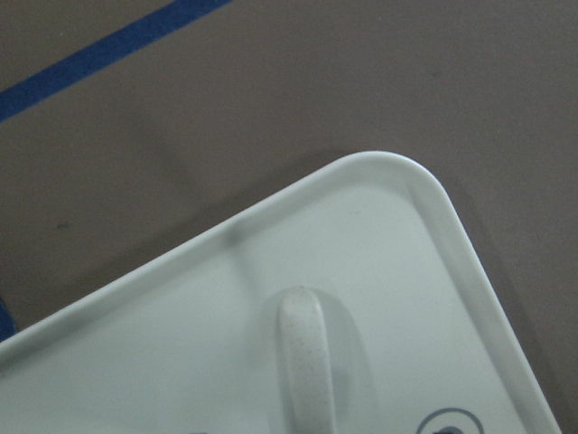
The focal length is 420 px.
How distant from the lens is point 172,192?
171 mm

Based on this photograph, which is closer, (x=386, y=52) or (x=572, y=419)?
(x=386, y=52)

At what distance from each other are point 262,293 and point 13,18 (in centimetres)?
14.4

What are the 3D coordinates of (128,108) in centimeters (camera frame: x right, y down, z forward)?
(-6.4, -4.4, 16.7)

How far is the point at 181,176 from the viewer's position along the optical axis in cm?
17.1

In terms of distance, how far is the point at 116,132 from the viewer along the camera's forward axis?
16.7 centimetres

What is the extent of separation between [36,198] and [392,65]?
0.504 feet

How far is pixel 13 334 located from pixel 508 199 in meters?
0.216

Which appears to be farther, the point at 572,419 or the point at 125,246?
the point at 572,419

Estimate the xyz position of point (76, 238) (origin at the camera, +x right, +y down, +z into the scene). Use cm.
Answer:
(-8.6, 0.8, 16.9)

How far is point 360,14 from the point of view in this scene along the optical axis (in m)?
0.171

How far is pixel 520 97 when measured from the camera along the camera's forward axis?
180 mm

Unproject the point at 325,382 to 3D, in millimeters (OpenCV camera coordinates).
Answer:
(15, 65, 169)

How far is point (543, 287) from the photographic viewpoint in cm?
18.8

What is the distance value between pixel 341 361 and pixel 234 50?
13.6 centimetres

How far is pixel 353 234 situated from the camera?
176 millimetres

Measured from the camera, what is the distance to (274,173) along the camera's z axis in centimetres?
17.4

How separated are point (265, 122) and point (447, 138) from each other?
78 millimetres

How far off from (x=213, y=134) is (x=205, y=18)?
0.045m

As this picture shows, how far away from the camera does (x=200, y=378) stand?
175 mm
